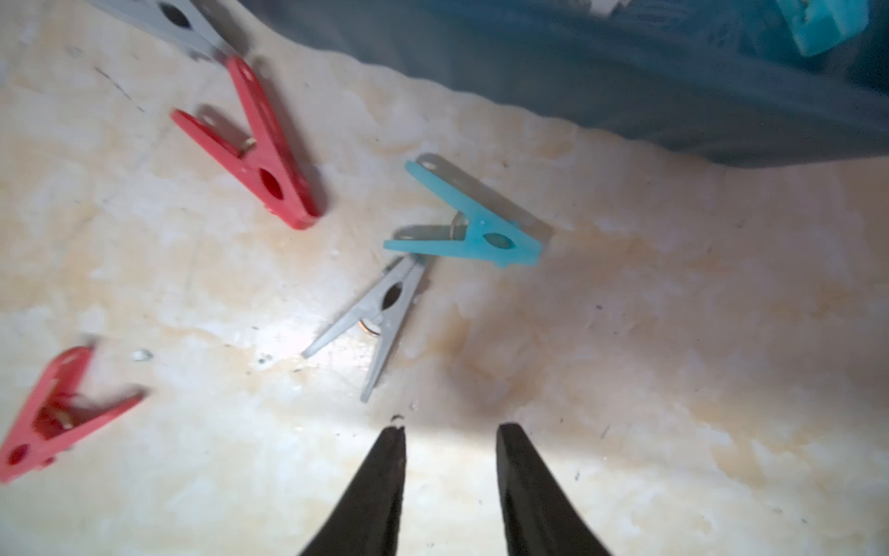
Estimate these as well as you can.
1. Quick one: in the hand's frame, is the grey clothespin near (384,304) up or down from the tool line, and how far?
The gripper's vertical error to the grey clothespin near (384,304), expressed in its own frame, is 2.3 cm up.
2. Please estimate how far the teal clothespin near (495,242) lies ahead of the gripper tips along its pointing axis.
4.7 cm along the approach axis.
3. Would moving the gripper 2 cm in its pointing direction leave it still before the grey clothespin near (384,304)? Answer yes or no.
Yes.
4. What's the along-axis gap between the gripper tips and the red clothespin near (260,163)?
4.7 cm along the approach axis.
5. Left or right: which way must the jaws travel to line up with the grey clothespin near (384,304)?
The answer is left.
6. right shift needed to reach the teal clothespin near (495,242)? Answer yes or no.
Yes.
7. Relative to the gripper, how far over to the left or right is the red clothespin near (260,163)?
Approximately 6.4 cm to the left.
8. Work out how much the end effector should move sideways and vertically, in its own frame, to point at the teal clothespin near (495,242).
Move 1.7 cm to the right and 4.6 cm up.
